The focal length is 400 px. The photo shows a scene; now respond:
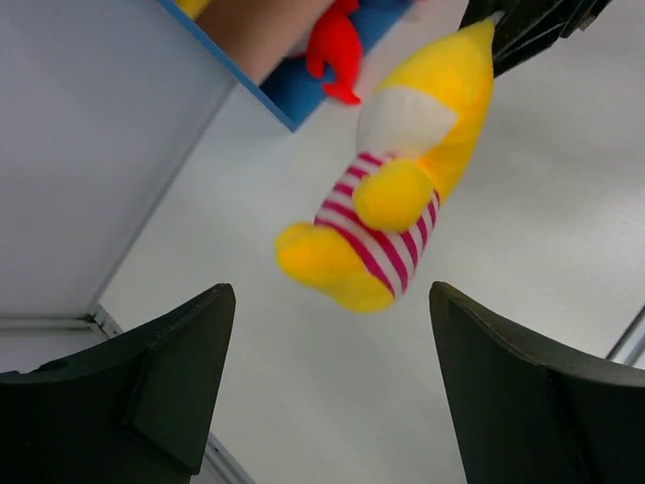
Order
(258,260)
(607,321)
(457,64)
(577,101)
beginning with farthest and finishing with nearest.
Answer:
(258,260)
(577,101)
(607,321)
(457,64)

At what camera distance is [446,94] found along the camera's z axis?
7.82 inches

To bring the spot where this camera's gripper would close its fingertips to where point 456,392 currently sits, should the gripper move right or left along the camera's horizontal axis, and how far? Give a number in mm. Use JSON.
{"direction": "right", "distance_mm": 38}

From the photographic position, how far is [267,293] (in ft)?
2.031

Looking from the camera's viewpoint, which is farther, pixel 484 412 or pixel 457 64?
pixel 457 64

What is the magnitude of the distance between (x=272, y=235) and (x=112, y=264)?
35.4 centimetres

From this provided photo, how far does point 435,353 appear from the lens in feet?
1.680

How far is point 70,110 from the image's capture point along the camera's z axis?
56.1cm

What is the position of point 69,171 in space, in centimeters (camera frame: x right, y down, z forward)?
(-40.3, -11.0, 60.7)

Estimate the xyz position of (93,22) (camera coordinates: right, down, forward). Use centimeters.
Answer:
(-31.7, -29.7, 52.6)

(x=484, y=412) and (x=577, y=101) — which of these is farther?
(x=577, y=101)

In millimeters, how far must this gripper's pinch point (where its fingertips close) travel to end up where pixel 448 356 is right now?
48

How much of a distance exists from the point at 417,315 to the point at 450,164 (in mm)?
344

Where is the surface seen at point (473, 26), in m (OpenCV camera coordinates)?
(0.081, -0.120, 0.216)

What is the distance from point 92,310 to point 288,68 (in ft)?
1.963

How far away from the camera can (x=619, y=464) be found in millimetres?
55

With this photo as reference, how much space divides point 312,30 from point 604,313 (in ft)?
1.771

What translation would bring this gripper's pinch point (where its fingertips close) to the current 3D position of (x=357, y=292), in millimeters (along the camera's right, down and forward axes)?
(15, 8, 61)

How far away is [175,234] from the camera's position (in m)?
0.711

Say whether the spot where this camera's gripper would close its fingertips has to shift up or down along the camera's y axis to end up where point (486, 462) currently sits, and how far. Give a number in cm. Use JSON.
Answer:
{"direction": "down", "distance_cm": 3.4}

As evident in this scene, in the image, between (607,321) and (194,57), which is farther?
(194,57)

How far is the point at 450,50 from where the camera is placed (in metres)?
0.206

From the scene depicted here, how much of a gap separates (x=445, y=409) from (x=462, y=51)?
1.419 ft

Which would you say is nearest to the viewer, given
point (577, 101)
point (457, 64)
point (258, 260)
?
point (457, 64)

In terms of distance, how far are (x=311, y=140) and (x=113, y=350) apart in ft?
1.928

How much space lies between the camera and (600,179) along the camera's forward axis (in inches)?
18.77

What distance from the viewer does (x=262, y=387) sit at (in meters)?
0.594
